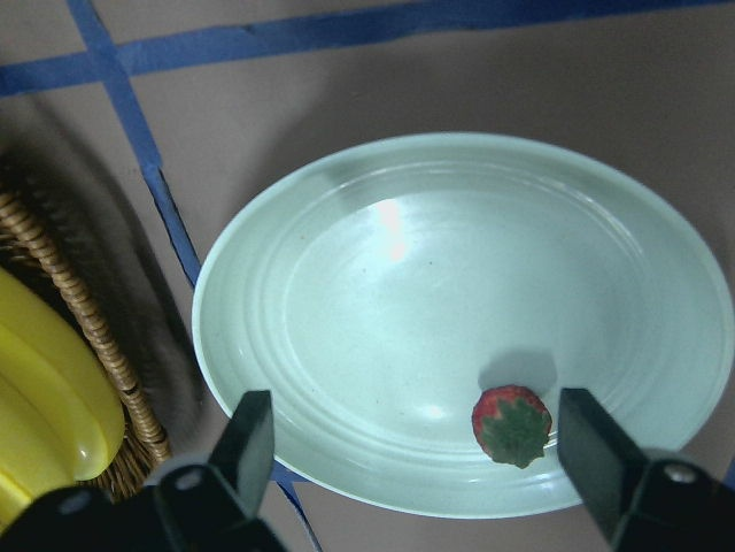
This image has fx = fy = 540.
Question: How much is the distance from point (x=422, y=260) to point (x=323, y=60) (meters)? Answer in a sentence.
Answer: distance from point (x=422, y=260) to point (x=323, y=60) is roughly 0.075m

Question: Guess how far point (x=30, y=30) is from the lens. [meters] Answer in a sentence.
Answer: Relative to the camera, point (x=30, y=30) sits at a depth of 0.169m.

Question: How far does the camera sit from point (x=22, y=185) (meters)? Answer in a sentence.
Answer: The distance from the camera to point (x=22, y=185) comes out to 0.206m.

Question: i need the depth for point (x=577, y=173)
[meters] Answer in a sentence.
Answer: The depth at point (x=577, y=173) is 0.153m.

